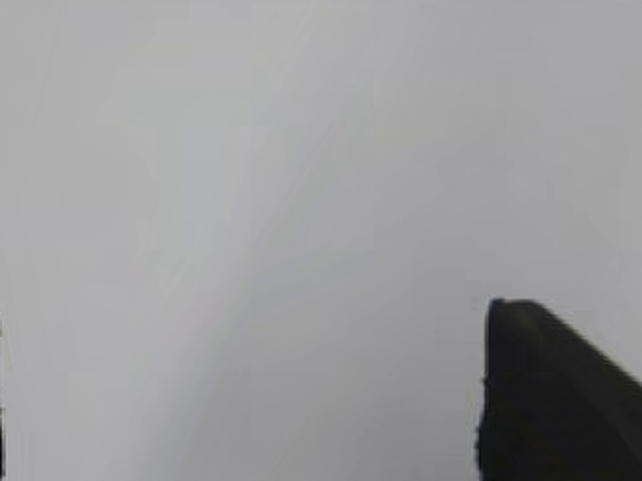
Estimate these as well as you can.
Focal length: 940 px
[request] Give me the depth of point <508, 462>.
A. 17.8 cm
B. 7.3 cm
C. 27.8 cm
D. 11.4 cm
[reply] D
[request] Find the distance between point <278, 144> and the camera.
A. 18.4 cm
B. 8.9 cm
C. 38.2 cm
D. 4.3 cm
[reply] C
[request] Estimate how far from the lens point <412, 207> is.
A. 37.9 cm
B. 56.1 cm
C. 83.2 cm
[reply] A
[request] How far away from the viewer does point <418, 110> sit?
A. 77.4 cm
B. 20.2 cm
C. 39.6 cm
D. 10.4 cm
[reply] C
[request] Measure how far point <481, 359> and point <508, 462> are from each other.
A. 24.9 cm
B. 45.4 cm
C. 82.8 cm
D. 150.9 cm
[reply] A
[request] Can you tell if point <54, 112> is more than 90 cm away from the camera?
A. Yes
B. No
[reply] B
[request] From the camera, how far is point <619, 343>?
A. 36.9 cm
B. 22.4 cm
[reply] A
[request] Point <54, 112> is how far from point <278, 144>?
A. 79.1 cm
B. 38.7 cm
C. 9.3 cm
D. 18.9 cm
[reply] C
